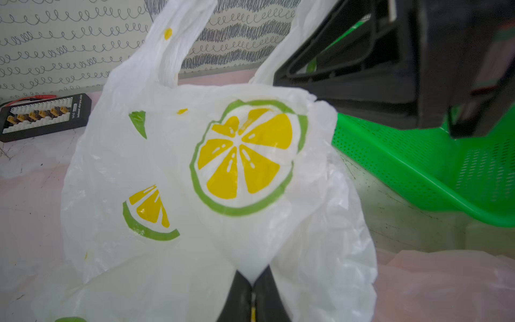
Q1. right or left: the green basket near (x=448, y=175) position relative to gripper in the photo?
A. right B. left
A1. A.

Q2. Left or right: which way does the green basket near (x=448, y=175) travel to reach the white lemon-print bag near (x=240, y=185) in this shot?
A. right B. left
A2. B.

Q3. Depth from the camera, the green basket near (x=448, y=175) as reference: is the white lemon-print bag near (x=240, y=185) farther or closer?
A. farther B. closer
A3. B.

